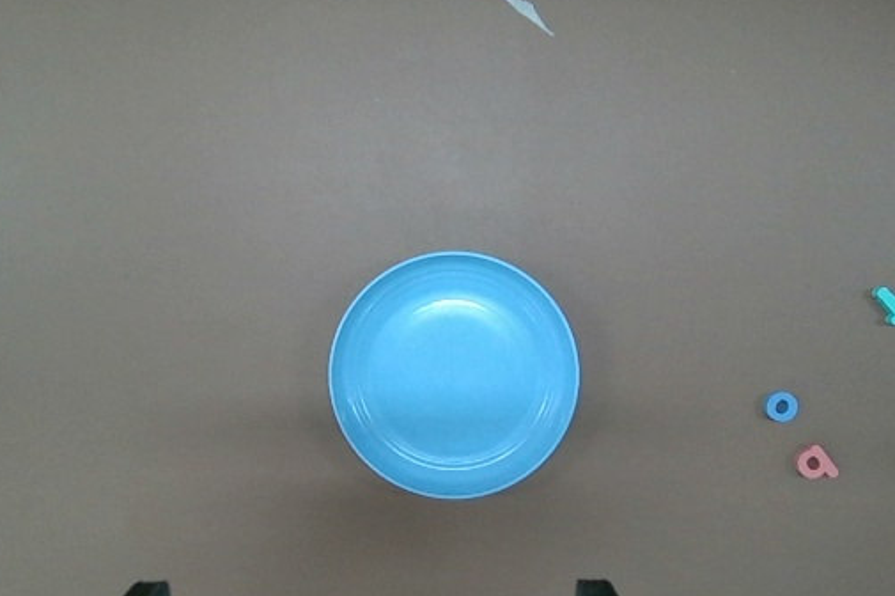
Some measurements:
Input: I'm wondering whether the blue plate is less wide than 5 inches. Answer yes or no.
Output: no
